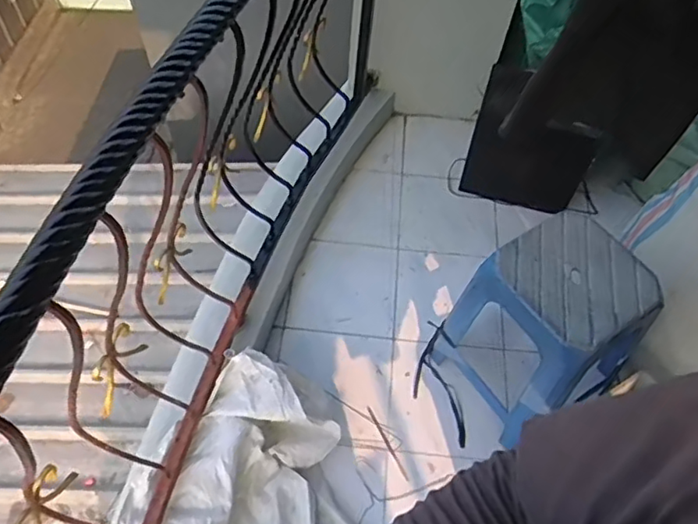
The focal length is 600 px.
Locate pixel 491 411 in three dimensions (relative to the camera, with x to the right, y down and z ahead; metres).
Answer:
(0.359, 0.374, 1.497)

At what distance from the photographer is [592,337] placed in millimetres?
1137

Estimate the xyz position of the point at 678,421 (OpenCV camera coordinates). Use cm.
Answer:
(13.9, 6.7, 25.0)

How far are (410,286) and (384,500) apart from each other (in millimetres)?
585

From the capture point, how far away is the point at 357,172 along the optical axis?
6.242 feet

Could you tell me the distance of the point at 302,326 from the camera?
1.62m

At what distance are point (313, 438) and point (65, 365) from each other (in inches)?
69.26

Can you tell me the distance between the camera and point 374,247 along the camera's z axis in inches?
70.07

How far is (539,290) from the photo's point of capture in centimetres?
118.7

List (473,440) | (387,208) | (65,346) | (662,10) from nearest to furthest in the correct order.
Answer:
(662,10) → (473,440) → (387,208) → (65,346)

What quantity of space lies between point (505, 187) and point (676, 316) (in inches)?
25.06

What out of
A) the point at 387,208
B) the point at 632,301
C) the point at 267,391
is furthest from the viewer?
the point at 387,208

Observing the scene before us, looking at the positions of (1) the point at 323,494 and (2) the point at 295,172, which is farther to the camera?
(2) the point at 295,172

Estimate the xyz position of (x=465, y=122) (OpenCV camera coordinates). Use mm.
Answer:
(396, -473, 2030)

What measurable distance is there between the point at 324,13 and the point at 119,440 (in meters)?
1.81

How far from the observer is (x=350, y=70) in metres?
1.79

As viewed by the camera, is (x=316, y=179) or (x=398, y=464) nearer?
(x=398, y=464)

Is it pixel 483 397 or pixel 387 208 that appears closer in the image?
pixel 483 397

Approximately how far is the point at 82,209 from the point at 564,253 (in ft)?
3.08

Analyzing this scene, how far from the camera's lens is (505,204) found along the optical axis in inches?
72.71

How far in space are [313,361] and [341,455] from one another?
0.26m

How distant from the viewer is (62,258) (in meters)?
0.61

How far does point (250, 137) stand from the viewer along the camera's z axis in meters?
1.49
